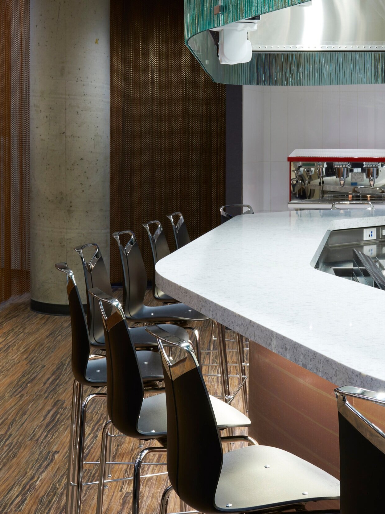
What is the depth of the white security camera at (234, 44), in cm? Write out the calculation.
Endpoints: (211, 29), (255, 29)
Physical size ≈ 17.6 cm
Size in pixels = 255 - 211 = 44 px
Focal length ≈ 700 px
Depth = focal length * physical size / size in pixels = 700 * 17.6 / 44 = 280.0 cm
